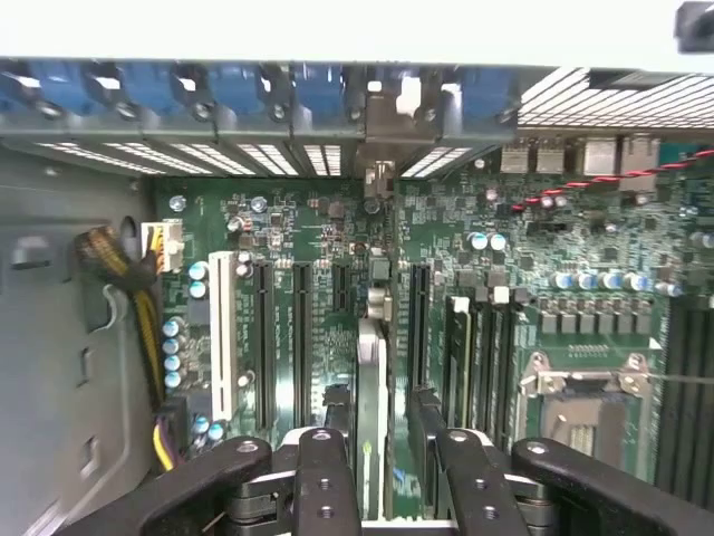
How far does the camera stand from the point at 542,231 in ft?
0.752

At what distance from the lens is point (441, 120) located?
12.0cm

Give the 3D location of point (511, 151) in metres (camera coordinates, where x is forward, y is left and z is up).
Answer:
(0.212, -0.075, 0.059)

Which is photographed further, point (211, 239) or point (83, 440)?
point (211, 239)

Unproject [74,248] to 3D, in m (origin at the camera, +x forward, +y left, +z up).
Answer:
(0.166, 0.107, 0.010)

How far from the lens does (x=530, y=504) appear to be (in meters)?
0.096

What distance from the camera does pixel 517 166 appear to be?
0.213 meters

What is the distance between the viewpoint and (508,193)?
0.229 m

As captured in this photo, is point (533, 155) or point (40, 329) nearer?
point (40, 329)

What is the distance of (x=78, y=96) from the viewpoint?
0.353 feet

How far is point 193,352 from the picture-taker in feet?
0.761

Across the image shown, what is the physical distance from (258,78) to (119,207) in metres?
0.128

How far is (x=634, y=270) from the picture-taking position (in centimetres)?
23.5

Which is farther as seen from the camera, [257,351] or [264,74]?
[257,351]

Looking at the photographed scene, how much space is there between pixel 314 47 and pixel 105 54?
37 millimetres

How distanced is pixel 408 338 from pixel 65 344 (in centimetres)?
15.4

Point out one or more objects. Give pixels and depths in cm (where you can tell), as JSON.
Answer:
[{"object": "green motherboard", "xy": [307, 229], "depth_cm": 22.9}, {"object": "gpu", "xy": [370, 363]}, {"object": "processor socket", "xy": [585, 391], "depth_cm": 24.0}, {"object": "metal bracket", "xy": [380, 113], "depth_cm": 12.0}]

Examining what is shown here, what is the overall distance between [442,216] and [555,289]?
0.073 meters
